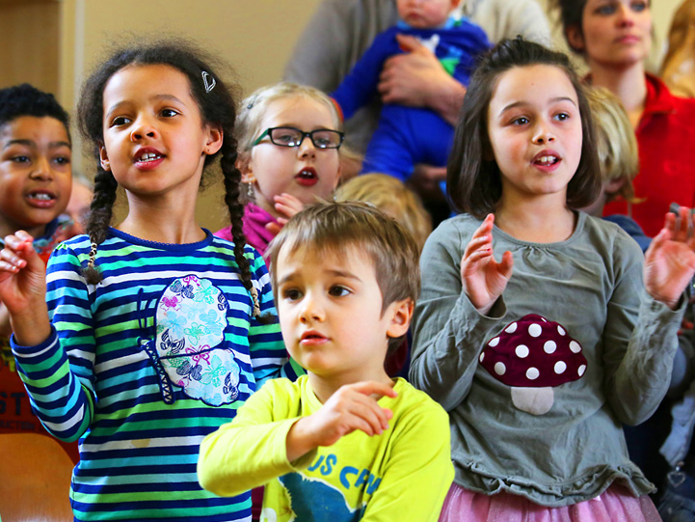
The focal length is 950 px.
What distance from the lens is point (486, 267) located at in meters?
1.44

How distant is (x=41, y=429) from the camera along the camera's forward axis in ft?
6.08

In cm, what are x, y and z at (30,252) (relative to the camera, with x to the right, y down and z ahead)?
(-43, -1, 128)

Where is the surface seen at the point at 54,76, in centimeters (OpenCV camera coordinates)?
(-135, -85, 431)

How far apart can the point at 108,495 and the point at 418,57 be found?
173cm

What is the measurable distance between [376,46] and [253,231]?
39.5 inches

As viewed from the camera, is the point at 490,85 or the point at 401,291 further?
the point at 490,85

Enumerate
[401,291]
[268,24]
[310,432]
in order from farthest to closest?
[268,24] → [401,291] → [310,432]

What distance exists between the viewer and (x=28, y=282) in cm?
128

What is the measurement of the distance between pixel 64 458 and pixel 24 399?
0.24m

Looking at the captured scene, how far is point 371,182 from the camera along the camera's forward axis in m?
2.29

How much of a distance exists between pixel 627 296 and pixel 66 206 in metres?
1.24

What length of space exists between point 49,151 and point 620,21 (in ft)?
5.74

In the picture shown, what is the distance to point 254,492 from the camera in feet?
5.73

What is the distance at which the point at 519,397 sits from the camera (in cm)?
160

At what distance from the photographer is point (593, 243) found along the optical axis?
1.71 metres

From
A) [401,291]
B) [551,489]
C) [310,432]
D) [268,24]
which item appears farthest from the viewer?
[268,24]

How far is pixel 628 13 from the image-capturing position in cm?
289

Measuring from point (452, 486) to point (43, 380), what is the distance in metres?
0.72

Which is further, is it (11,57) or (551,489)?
(11,57)

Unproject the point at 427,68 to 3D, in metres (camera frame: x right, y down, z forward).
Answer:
(0.22, -0.54, 2.67)

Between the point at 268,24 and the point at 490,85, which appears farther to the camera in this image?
the point at 268,24

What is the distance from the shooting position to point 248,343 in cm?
148
